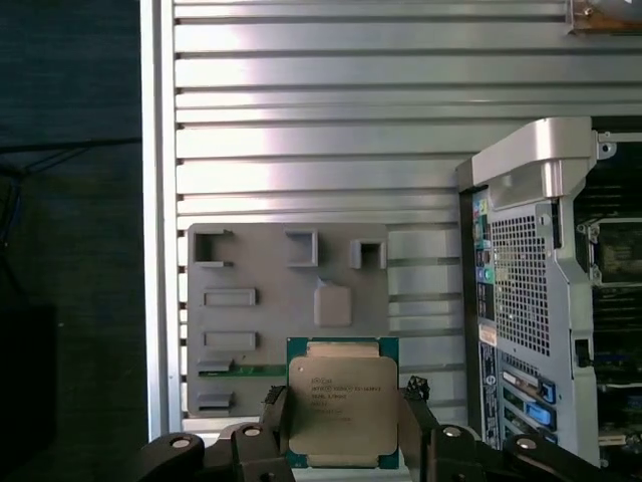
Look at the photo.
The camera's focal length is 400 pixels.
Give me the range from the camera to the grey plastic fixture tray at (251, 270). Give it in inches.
17.0 in.

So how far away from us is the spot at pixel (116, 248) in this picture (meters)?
1.258 m.

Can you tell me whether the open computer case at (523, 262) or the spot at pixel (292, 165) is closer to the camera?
The open computer case at (523, 262).

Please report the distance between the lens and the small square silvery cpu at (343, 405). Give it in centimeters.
15.3 cm.

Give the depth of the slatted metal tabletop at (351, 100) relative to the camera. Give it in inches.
17.6 in.

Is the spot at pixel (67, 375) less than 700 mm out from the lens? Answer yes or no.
No.

